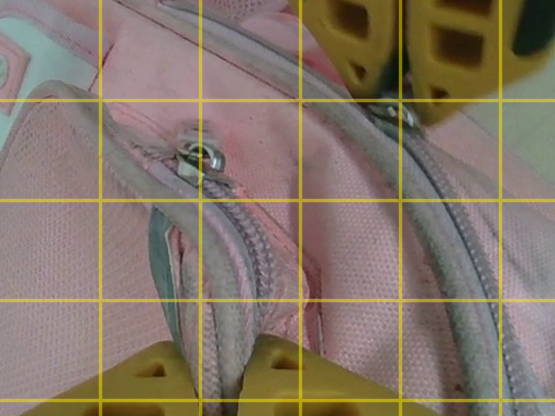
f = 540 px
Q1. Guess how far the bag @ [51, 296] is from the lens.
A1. 12.5 cm

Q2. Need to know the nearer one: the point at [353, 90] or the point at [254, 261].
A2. the point at [254, 261]

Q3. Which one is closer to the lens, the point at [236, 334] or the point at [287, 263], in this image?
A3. the point at [236, 334]

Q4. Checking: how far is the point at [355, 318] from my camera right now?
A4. 10.3 cm

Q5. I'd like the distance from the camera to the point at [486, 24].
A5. 9.8 cm

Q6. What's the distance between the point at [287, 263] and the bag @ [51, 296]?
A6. 5.9 cm

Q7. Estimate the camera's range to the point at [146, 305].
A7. 10.9 cm

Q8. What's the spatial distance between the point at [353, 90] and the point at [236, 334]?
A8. 7.2 cm

